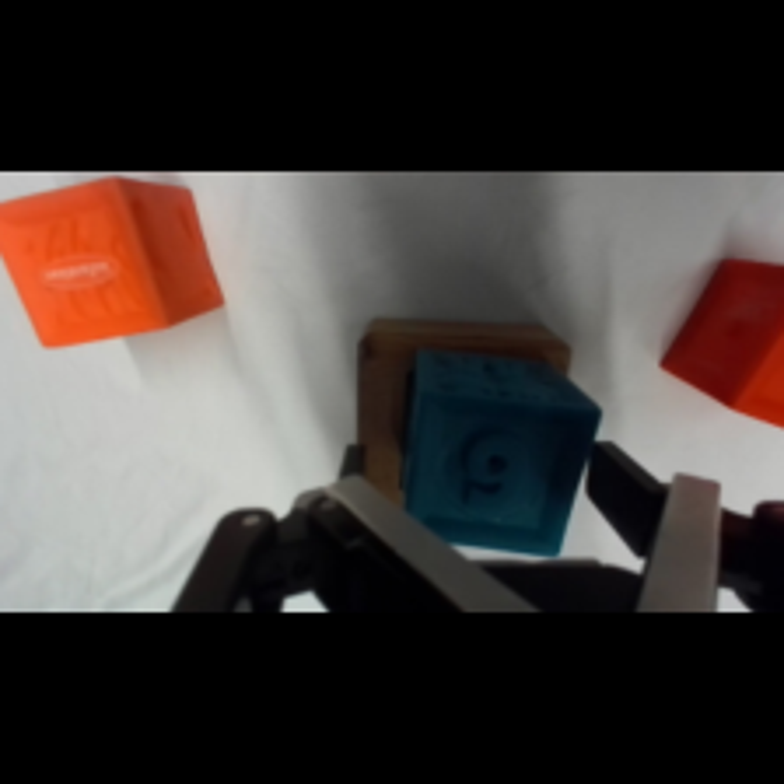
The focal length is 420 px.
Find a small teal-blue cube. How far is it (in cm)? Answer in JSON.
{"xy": [498, 449], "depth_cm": 13.0}
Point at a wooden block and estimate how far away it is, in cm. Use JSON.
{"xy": [386, 351], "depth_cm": 17.5}
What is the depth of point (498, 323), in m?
0.204
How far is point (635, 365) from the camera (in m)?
0.209
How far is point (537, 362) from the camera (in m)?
0.174
